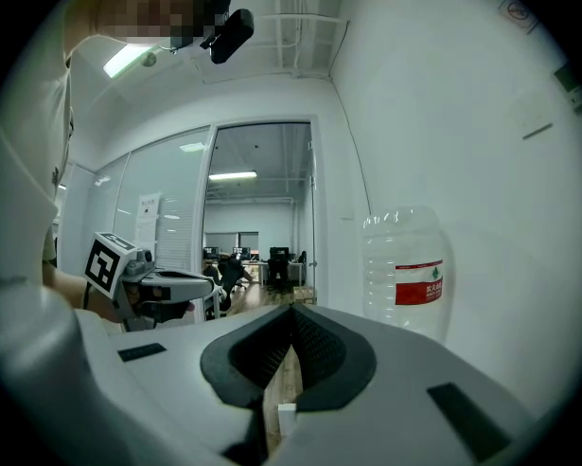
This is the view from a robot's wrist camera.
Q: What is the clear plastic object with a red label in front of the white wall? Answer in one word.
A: Bottle
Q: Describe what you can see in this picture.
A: Your gripper's jaws are in the foreground of a white-walled room, with a clear plastic bottle on the right, a device bearing a black-and-white marker on the left, and an open doorway leading to an office with desks and chairs.
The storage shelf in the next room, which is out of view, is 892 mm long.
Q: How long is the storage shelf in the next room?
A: The storage shelf is 892 mm long.
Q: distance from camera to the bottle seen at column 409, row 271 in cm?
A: 27.8 centimeters
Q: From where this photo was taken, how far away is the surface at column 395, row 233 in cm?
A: 31.5 centimeters
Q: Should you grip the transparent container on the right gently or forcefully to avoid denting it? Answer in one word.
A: Gently
